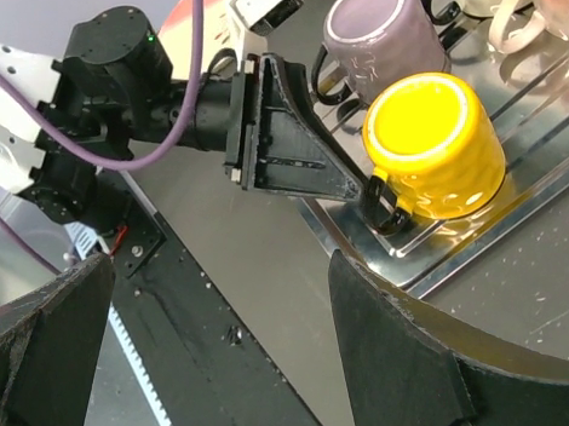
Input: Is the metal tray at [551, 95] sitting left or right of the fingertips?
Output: Right
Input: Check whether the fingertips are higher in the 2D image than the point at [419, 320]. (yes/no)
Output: Yes
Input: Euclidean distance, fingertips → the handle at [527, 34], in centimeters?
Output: 37.6 centimeters
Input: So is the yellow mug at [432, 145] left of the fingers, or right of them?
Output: Right
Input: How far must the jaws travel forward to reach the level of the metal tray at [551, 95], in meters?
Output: 0.219 meters
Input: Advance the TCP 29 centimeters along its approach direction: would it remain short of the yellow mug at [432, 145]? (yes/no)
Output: No
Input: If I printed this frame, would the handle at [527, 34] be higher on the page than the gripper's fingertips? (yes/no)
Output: Yes
